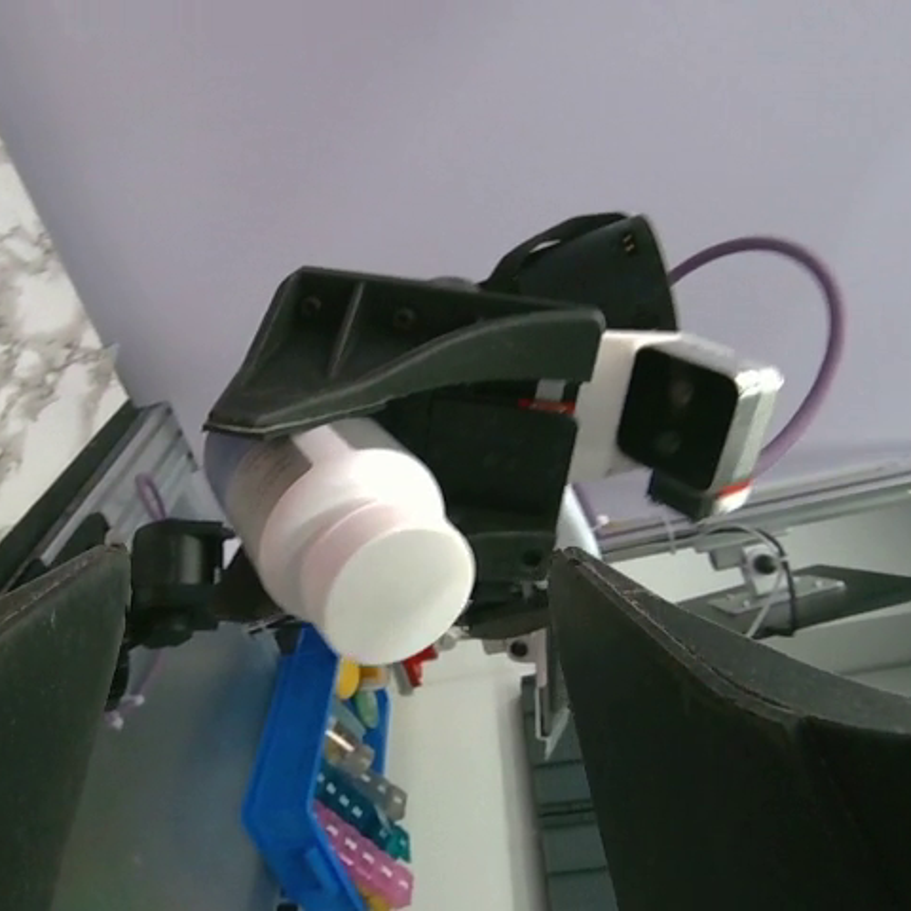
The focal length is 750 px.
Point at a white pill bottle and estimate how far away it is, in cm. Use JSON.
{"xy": [352, 545], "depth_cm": 15.8}
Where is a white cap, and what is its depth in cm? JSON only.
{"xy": [390, 574], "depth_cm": 16.3}
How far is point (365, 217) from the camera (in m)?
0.723
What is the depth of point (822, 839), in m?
0.060
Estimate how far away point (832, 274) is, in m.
0.716
